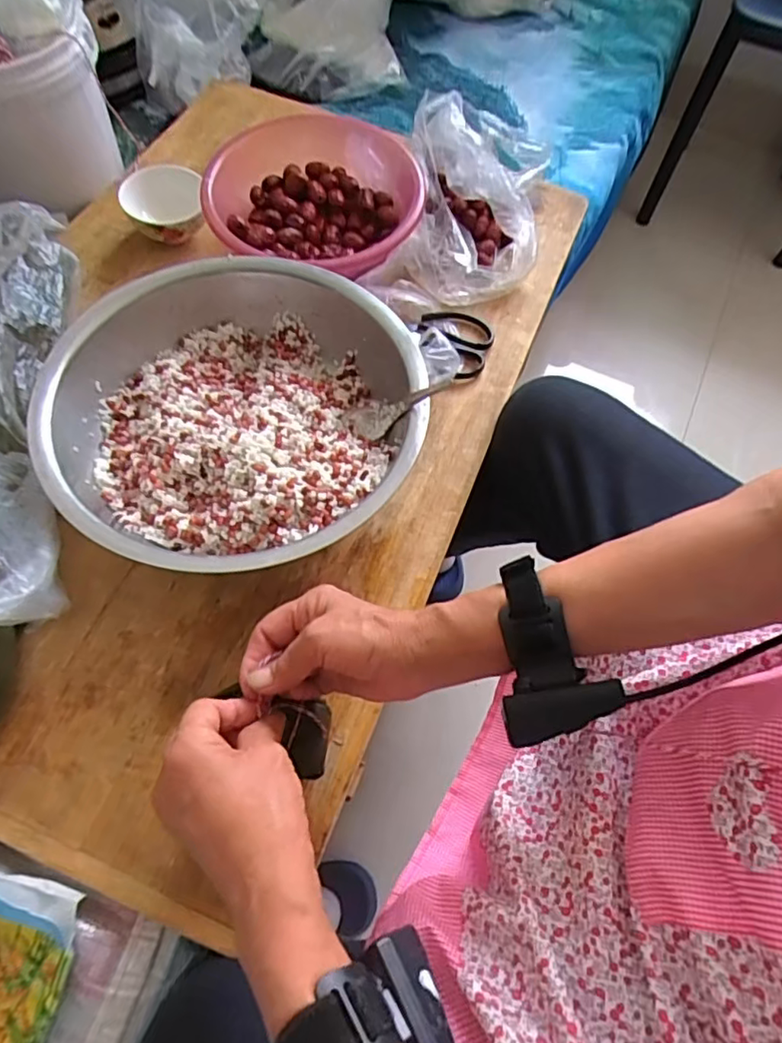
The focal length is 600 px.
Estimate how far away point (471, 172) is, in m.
0.613
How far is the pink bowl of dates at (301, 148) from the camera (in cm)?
65.2
